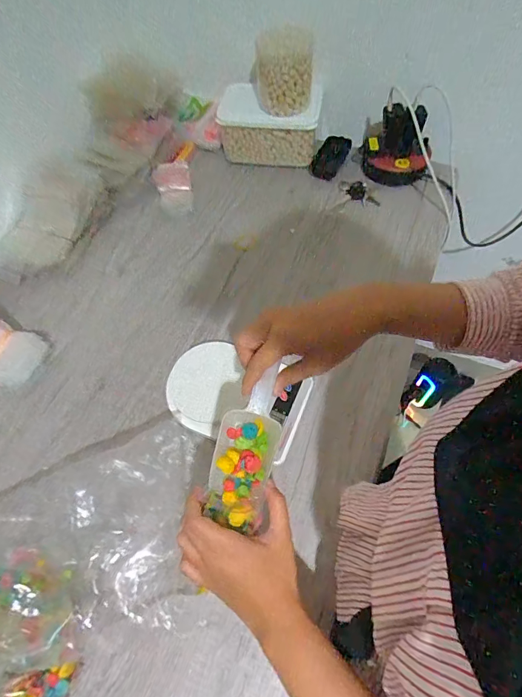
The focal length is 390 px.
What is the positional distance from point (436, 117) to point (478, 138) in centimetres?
9.4

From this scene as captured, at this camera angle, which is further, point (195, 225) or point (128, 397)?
point (195, 225)

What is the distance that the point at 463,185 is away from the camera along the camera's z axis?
2.730 ft

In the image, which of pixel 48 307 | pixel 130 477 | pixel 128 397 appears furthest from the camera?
pixel 48 307

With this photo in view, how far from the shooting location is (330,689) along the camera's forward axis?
27.8 cm

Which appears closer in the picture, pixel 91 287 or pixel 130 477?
pixel 130 477

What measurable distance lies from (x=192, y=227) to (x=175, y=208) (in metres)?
0.048

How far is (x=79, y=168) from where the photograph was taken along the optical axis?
69.4cm

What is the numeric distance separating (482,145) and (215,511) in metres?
0.774

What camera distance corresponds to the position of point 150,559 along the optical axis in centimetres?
43.2

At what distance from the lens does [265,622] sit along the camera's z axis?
0.307m

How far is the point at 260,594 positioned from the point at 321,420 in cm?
21.9

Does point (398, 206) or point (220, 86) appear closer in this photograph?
point (398, 206)

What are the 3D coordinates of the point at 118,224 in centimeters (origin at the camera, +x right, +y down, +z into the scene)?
(-26.1, -22.7, 71.5)

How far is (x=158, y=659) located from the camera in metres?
0.387

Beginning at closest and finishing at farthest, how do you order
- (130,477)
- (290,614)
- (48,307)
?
1. (290,614)
2. (130,477)
3. (48,307)

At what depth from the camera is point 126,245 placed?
712mm

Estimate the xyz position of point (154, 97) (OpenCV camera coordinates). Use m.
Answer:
(-0.210, -0.492, 0.765)

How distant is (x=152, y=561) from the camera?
43.1cm

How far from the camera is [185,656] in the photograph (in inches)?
15.30

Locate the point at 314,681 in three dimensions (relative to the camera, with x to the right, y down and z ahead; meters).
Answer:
(0.039, 0.241, 0.283)

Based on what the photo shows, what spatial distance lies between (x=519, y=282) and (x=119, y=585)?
1.596ft

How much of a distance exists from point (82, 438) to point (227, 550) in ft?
0.962
